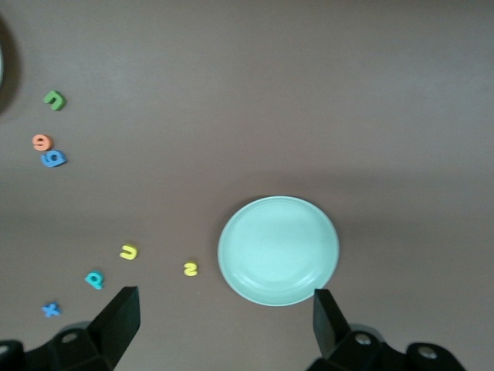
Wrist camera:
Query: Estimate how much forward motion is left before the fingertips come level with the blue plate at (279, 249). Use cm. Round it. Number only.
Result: 34
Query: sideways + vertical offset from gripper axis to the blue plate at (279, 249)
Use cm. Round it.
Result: right by 7, then down by 9
